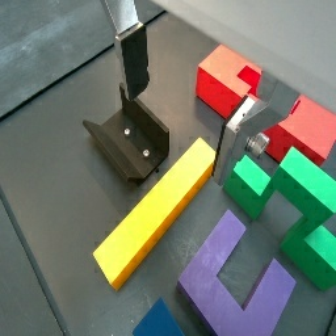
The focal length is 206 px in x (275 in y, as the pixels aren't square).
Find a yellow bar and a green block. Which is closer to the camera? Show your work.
Yellow bar: at (158, 212), depth ≈ 27.0 cm
Green block: at (296, 198), depth ≈ 22.9 cm
Depths: 22.9 < 27.0
Closer to the camera: green block
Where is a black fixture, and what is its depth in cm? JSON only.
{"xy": [129, 143], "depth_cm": 35.7}
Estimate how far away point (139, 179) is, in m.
0.319
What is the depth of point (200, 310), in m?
0.228
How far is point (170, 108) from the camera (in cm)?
40.4
